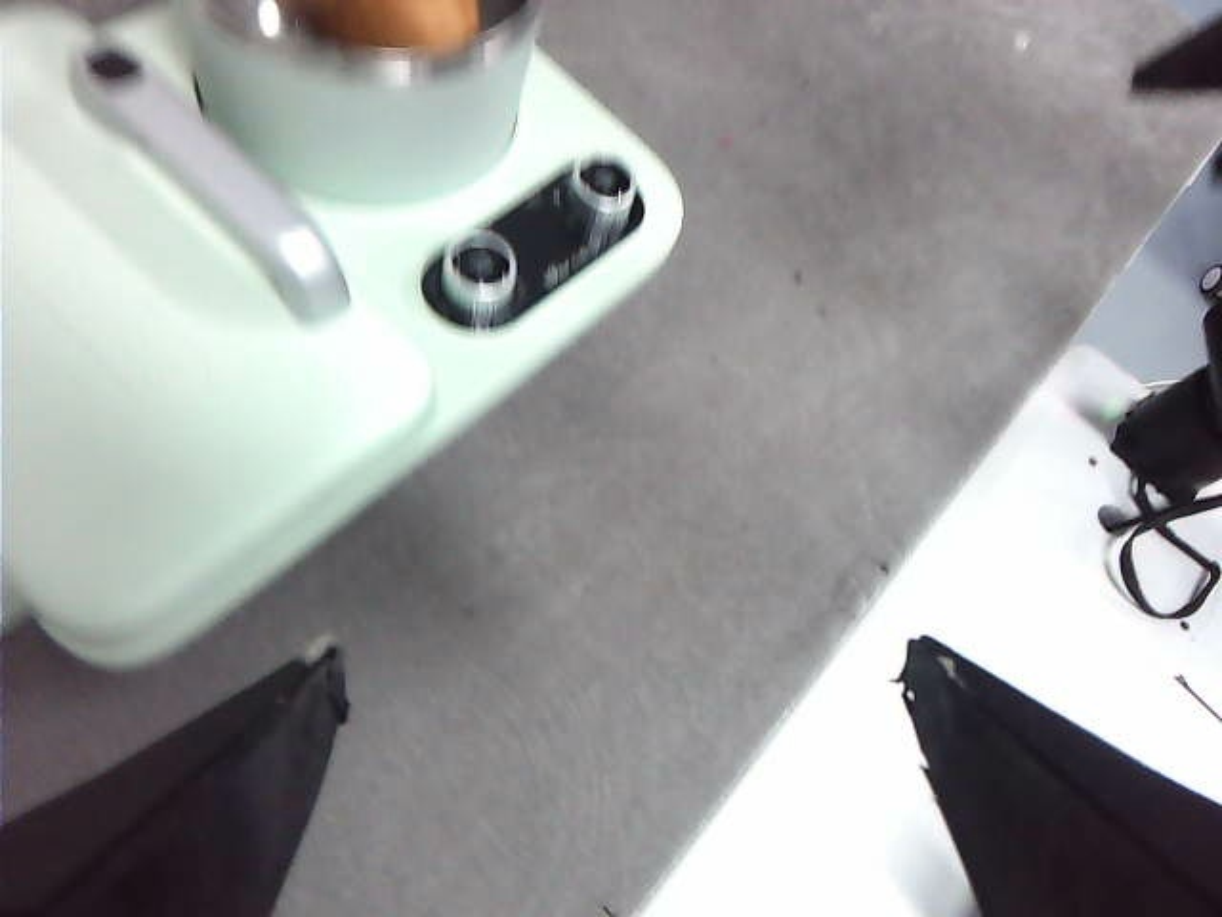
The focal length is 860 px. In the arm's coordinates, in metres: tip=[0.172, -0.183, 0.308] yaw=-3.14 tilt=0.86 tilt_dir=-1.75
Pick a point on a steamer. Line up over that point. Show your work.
Steamer: pixel (365, 94)
Where the gripper would land: (498, 834)
Offset right in the image ≈ -0.077 m
Offset up in the image ≈ 0.256 m
Image right, in the arm's axes = (cos(yaw), sin(yaw)) = (cos(-3.14), sin(-3.14)) = (-1.000, -0.002)
Image up, in the arm's axes = (-sin(yaw), cos(yaw)) = (0.002, -1.000)
Move = offset right × image right + offset up × image up = -0.077 × (-1.000, -0.002) + 0.256 × (0.002, -1.000) = (0.078, -0.256) m
New position = tip + move = (0.172, -0.183) + (0.078, -0.256) = (0.250, -0.439) m
Length of the move = √(0.078² + (-0.256)²) = 0.268 m
Lined up before moving (within 0.02 m)? 0.268 ≥ 0.02, so no
